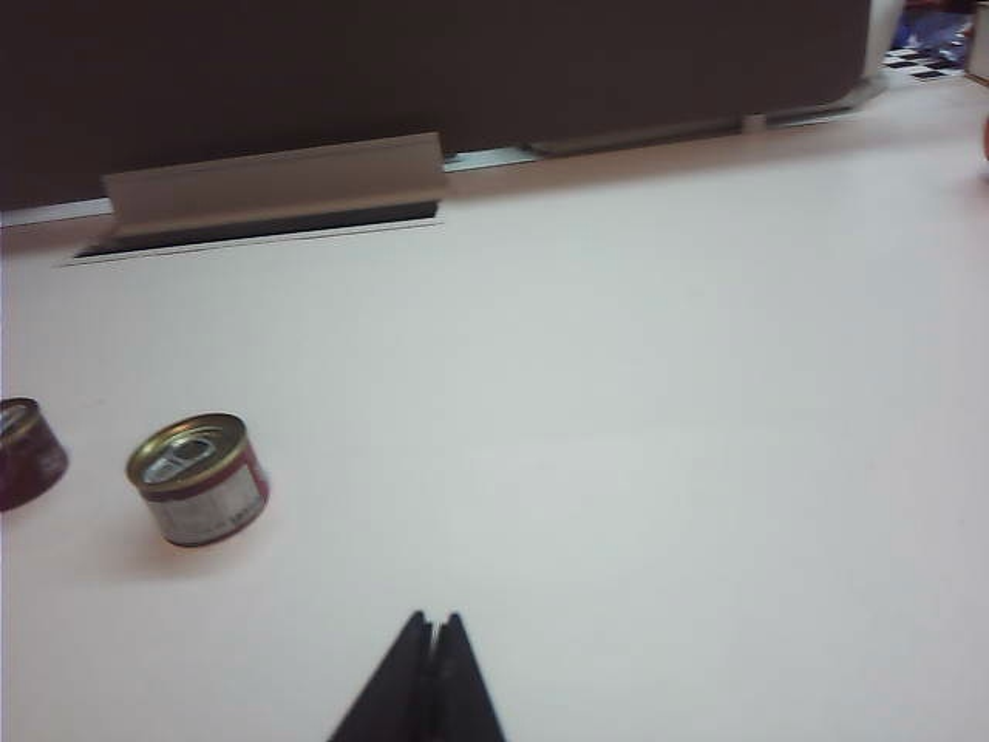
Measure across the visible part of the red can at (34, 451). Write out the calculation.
Actual size: about 5.2 cm
Endpoints: (34, 401), (34, 498)
Size in the image = 498 - 401 = 97 px
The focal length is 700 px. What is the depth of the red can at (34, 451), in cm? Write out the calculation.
Depth = focal length * actual size / size in the image = 700 * 5.2 / 97 = 37.5 cm
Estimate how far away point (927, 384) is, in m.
0.347
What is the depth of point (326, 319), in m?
0.507
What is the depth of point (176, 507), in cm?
31.1
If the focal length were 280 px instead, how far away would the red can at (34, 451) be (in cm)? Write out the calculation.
Depth = focal length * actual size / size in the image = 280 * 5.2 / 97 = 15.0 cm
